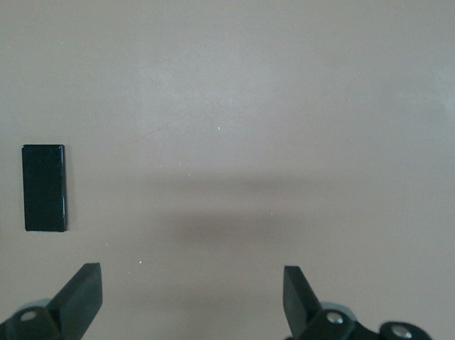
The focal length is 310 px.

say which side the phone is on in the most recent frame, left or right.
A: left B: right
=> A
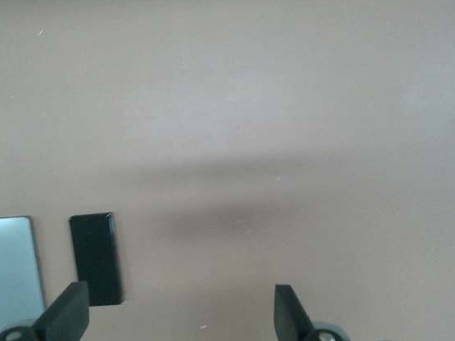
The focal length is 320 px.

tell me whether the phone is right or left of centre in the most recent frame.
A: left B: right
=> A
